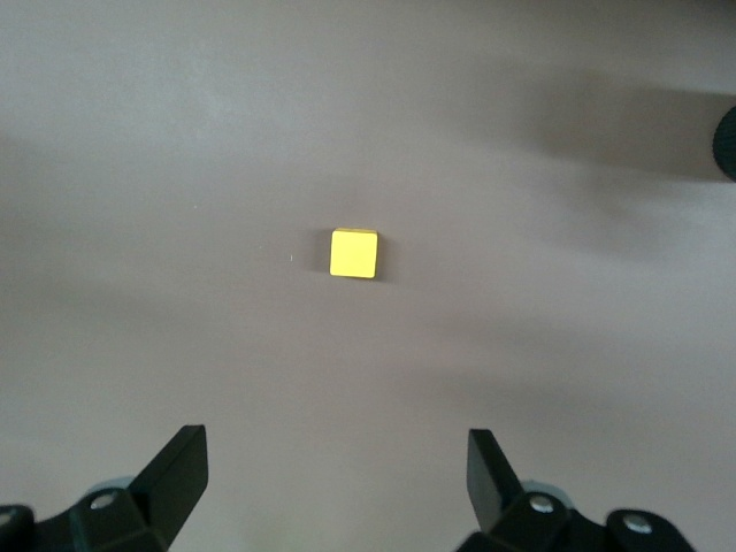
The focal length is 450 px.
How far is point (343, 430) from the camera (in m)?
0.583
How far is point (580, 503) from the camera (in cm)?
59.3
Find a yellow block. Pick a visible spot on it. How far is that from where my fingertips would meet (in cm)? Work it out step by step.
Where the fingertips would meet: at (341, 439), depth ~ 16.4 cm
Yellow block: at (353, 244), depth ~ 48.7 cm
Ahead = object depth - fingertip depth = 48.7 - 16.4 = 32.3 cm
Right of the fingertips ~ -0.8 cm
Down from the fingertips ~ -9.6 cm
Total distance = sqrt(ahead**2 + right**2 + down**2) = sqrt(32.3**2 + (-0.8)**2 + (-9.6)**2) = 33.7 cm
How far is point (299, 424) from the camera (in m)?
0.583
